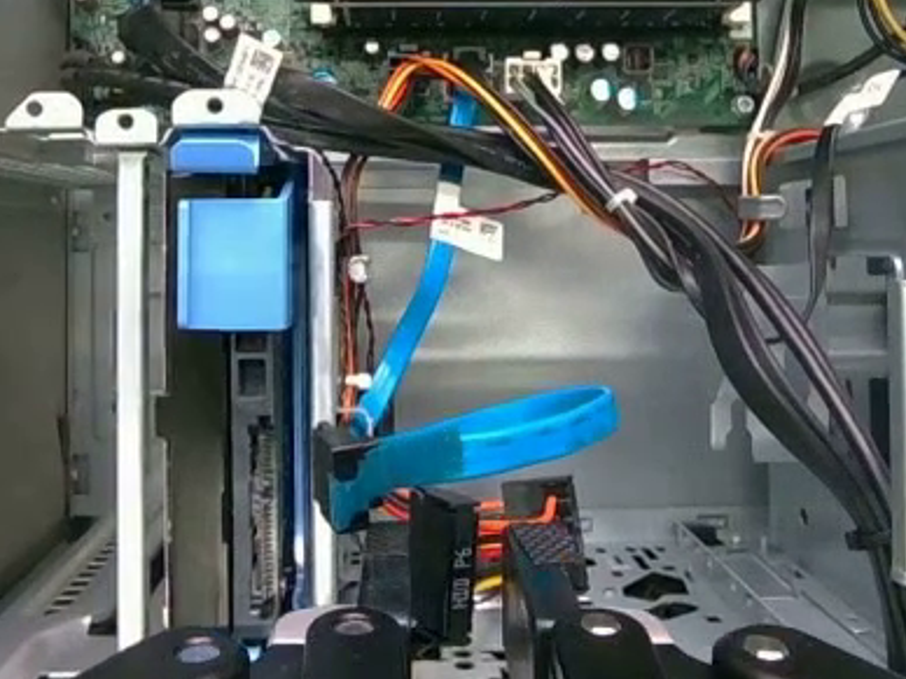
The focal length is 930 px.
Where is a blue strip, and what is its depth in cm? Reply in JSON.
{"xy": [538, 430], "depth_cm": 16.3}
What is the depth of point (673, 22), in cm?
31.8
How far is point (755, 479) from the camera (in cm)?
34.1
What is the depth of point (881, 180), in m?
0.25
